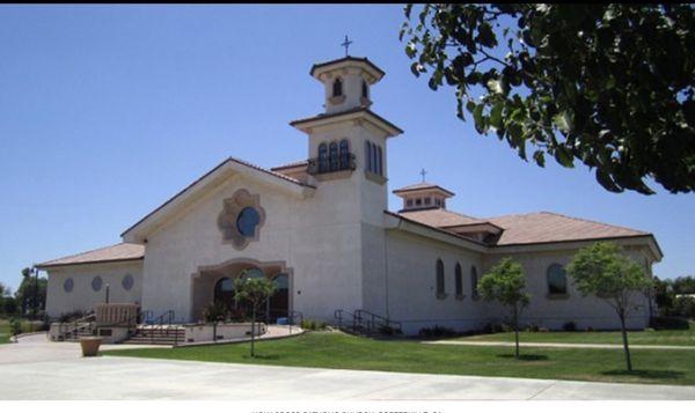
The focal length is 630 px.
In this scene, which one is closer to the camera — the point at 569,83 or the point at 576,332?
the point at 569,83

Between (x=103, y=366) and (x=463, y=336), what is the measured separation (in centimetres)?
2106

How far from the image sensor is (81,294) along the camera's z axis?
44.3 m

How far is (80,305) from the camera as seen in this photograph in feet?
144

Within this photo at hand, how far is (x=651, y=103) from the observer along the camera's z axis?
4332mm

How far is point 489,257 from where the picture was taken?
43.2 meters

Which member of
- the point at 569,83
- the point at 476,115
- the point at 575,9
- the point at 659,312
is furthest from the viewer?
the point at 659,312

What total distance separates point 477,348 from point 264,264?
45.1ft

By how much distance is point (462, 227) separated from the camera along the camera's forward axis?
139 feet

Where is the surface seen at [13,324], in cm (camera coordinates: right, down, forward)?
(-1929, 682, 3631)

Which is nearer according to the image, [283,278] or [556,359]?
[556,359]

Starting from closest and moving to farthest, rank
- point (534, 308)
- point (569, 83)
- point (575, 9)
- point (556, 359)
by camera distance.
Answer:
point (575, 9), point (569, 83), point (556, 359), point (534, 308)

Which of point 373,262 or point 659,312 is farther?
point 659,312

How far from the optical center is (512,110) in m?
4.98

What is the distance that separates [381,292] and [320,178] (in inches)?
256

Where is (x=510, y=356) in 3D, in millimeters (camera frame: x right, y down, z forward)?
(5187, 4799, 20047)

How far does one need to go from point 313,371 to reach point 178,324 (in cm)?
2038

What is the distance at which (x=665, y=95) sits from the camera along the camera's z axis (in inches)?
171

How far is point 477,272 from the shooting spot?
1686 inches

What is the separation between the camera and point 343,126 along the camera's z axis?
105ft

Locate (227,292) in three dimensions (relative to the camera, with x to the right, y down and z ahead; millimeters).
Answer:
(-6808, 4868, 35719)

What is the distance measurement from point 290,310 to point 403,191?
21885mm

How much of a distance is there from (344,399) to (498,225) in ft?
123
